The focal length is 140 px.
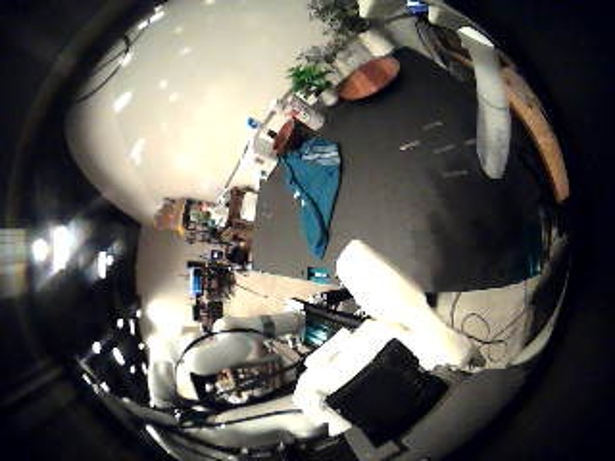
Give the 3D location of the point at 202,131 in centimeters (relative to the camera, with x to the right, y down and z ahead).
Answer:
(-82.0, -76.1, 85.9)

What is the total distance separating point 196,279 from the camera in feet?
11.135

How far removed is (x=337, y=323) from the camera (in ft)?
1.379

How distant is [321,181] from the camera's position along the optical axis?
46.8 cm

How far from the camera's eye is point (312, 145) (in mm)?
461

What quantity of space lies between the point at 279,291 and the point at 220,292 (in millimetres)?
2954

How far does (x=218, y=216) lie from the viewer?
1.393m

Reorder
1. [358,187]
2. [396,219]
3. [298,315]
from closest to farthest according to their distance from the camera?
1. [396,219]
2. [358,187]
3. [298,315]

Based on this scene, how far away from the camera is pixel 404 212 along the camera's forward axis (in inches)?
10.71

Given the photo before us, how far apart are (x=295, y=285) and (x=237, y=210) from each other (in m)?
1.144

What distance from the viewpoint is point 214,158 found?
3.825 feet

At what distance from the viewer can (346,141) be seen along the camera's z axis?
0.432m

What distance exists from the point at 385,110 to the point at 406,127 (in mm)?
110

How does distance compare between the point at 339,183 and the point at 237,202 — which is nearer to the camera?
the point at 339,183

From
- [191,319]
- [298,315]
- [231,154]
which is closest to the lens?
[298,315]

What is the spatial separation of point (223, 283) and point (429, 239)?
476.0 centimetres

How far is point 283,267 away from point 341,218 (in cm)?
32.4

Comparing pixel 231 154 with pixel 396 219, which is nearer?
pixel 396 219

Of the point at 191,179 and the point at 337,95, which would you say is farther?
the point at 191,179

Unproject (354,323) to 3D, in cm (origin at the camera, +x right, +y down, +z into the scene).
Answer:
(14.4, 28.8, 37.6)

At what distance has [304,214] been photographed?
0.500 metres

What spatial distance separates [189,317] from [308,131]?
6.062 meters

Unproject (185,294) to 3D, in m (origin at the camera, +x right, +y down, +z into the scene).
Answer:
(-3.934, 2.194, 3.590)
